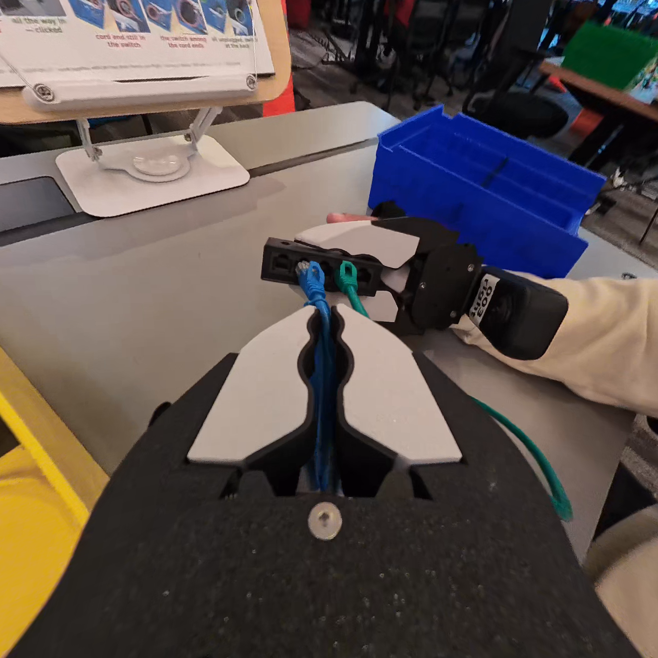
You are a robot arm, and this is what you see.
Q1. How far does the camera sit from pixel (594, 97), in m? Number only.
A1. 1.133

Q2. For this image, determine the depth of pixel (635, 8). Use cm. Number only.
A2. 365.1

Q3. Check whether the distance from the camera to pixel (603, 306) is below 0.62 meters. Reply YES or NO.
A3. YES

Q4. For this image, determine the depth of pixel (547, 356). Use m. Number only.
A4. 0.284

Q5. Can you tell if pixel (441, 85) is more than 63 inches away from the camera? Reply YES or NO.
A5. YES

